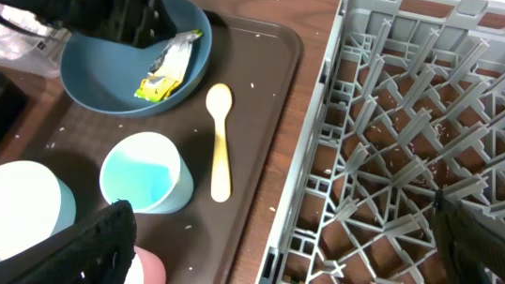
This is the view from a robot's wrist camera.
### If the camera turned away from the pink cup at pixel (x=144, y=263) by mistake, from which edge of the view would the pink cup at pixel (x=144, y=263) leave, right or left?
left

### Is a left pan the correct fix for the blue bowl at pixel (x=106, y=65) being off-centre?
yes

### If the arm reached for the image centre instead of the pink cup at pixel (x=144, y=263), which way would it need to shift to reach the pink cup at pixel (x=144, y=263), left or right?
left

